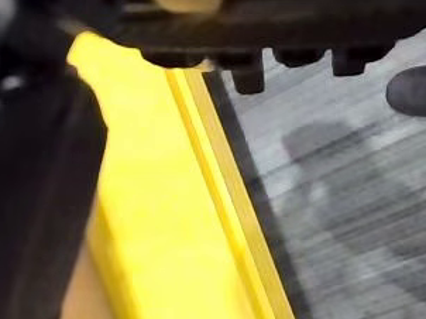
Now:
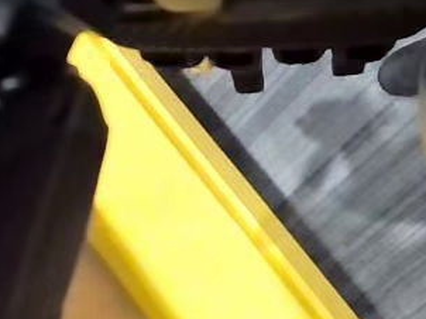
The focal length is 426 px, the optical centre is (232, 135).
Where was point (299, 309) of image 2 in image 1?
[236, 281]
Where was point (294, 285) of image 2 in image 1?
[239, 256]
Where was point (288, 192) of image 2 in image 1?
[263, 173]
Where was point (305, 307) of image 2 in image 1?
[243, 280]
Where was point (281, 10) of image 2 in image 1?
on the gripper
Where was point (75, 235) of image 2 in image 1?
on the gripper
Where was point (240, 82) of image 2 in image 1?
on the gripper
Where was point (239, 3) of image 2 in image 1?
on the gripper
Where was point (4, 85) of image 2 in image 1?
on the gripper
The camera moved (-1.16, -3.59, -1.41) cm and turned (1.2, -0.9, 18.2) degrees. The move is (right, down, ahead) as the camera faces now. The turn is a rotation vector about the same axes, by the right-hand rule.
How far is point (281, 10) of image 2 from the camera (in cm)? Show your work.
In image 1: it moves with the camera, so can't triangulate
Depth by eye ≈ 6.2 cm
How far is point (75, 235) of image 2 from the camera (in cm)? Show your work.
In image 1: it moves with the camera, so can't triangulate
Depth by eye ≈ 6.8 cm
